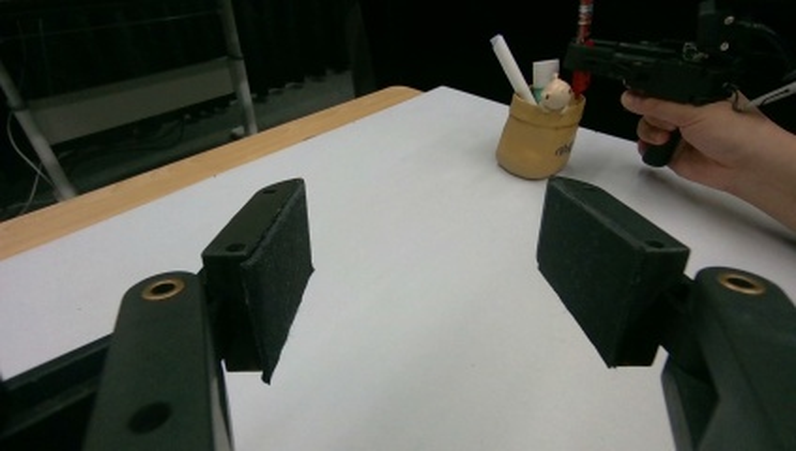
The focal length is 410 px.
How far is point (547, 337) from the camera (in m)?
0.271
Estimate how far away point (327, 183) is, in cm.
42.2
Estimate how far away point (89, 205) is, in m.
0.412
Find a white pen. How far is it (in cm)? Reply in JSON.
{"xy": [498, 42], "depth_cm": 39.3}
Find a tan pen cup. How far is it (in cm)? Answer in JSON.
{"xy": [537, 138], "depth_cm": 40.5}
